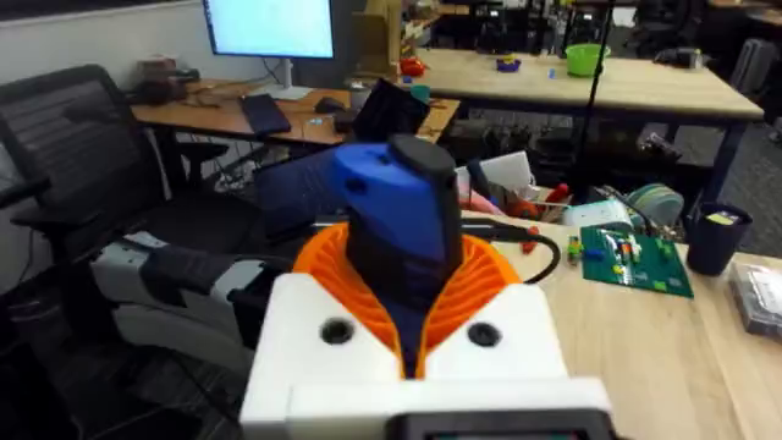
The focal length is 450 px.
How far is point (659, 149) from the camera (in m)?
2.45
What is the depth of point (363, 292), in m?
0.16
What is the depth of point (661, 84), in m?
2.20
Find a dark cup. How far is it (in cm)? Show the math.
Location: (716, 238)
Edges: (698, 271), (730, 206)
Size in the image = √((730 - 698)² + (271 - 206)²) = 72 px
Physical size ≈ 12.1 cm
Depth = focal length · physical size / size in the image = 450 · 12.1 / 72 = 75.6 cm
